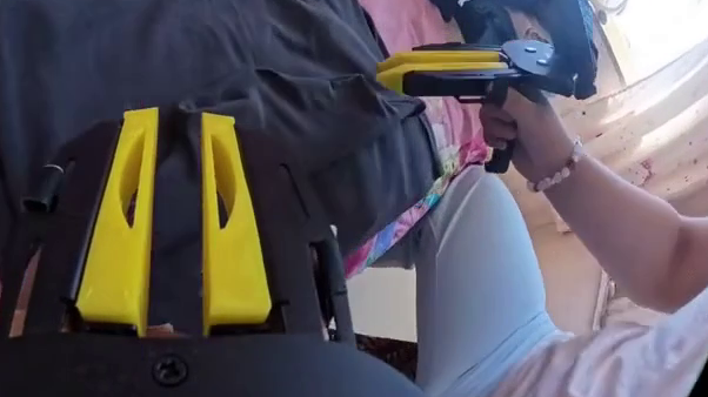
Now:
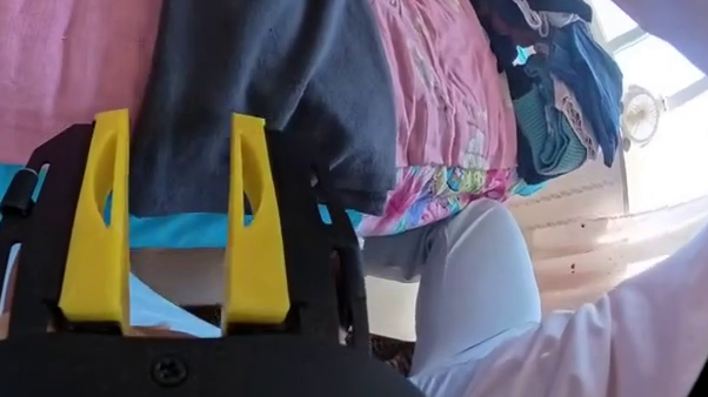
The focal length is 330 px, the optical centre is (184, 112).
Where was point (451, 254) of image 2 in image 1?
[441, 248]
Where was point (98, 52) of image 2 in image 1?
out of view
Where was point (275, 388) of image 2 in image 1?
on the gripper
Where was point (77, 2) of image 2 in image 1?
out of view
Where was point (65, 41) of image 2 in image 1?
out of view
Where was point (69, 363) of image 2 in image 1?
on the gripper
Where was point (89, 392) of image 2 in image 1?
on the gripper
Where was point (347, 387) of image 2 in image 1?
on the gripper
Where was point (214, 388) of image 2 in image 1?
on the gripper
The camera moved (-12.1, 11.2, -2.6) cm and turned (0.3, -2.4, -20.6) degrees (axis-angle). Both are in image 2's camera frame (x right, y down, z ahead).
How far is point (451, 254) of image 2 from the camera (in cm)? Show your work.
In image 1: (441, 248)
Lens distortion: too large to triangulate
Estimated depth ≈ 38.9 cm
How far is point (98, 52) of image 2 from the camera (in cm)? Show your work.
In image 1: out of view, so can't triangulate
Estimated depth ≈ 19.3 cm
